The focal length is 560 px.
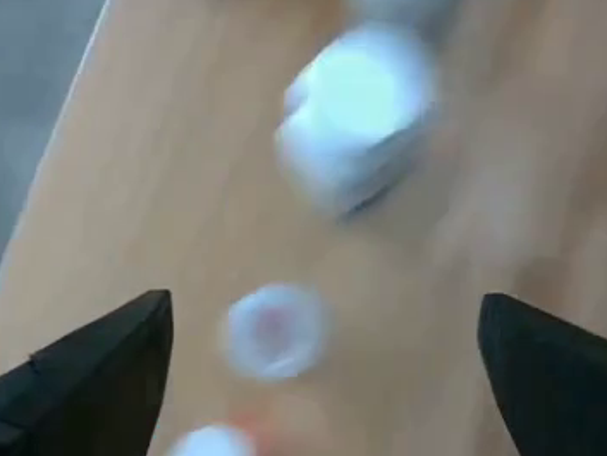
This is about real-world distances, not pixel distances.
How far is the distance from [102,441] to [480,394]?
0.639 ft

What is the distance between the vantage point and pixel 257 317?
24.9cm

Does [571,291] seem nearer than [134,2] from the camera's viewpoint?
No

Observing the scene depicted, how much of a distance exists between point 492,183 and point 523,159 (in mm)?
17

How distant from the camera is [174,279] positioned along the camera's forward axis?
0.258 m

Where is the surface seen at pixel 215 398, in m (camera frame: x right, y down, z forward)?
(-0.039, 0.076, 0.247)

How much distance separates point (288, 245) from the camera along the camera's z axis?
0.837 ft

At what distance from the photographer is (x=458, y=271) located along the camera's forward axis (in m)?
0.244

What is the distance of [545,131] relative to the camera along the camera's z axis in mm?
250

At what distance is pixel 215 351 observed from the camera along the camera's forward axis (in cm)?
25.1

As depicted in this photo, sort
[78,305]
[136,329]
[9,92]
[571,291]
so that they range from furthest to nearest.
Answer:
[9,92], [571,291], [78,305], [136,329]

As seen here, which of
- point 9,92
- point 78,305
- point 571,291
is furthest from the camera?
point 9,92

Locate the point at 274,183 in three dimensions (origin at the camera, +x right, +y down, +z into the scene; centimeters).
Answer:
(-1.4, -2.1, 26.1)

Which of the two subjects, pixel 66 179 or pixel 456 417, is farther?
pixel 66 179

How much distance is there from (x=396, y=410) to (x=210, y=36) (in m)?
0.193

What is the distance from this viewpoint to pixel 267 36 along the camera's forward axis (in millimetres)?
269

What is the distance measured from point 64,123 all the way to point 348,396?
0.189m

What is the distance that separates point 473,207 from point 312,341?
9.2cm

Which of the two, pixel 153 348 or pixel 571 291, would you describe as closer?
pixel 153 348

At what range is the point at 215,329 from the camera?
0.253 meters

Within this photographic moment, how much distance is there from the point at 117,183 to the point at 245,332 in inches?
3.78

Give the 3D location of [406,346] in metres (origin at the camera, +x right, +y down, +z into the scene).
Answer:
(0.044, 0.051, 0.242)

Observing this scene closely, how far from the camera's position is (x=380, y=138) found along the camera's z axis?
0.597 ft
